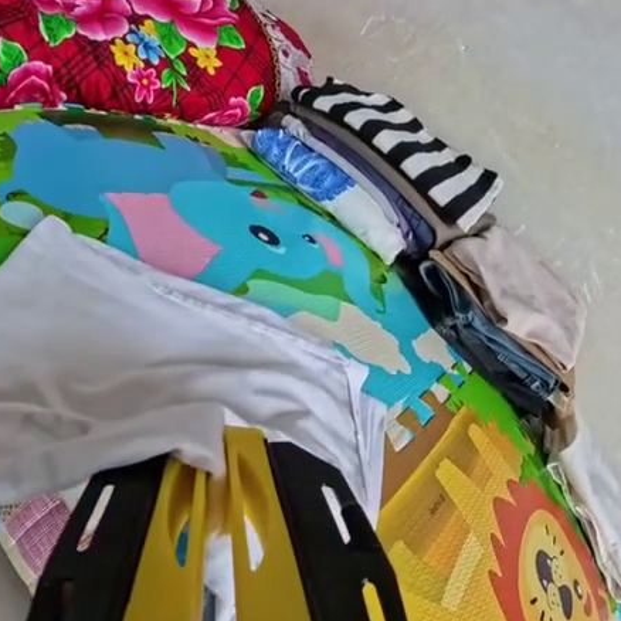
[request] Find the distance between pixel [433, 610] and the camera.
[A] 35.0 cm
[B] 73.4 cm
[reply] [A] 35.0 cm
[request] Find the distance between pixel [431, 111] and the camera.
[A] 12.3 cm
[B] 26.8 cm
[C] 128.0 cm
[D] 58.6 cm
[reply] [C] 128.0 cm
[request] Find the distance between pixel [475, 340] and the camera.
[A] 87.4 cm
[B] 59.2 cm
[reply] [A] 87.4 cm
